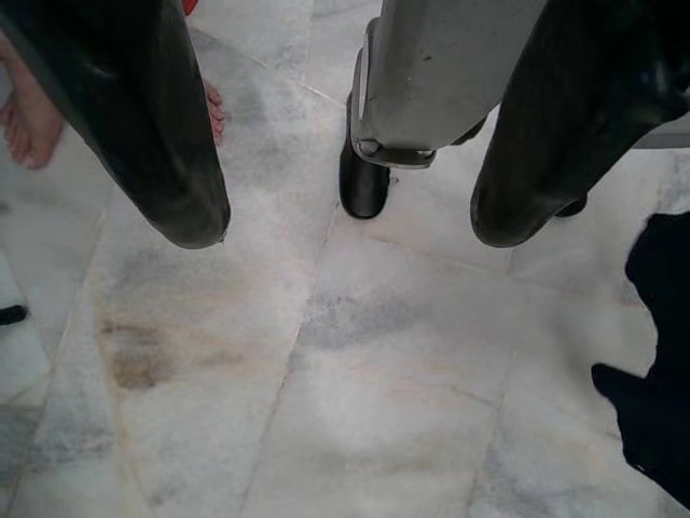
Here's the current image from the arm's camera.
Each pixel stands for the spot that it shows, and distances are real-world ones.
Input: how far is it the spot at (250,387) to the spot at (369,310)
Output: 0.202 meters
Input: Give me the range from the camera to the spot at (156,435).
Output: 0.622 meters
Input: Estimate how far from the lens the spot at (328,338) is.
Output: 0.623 meters
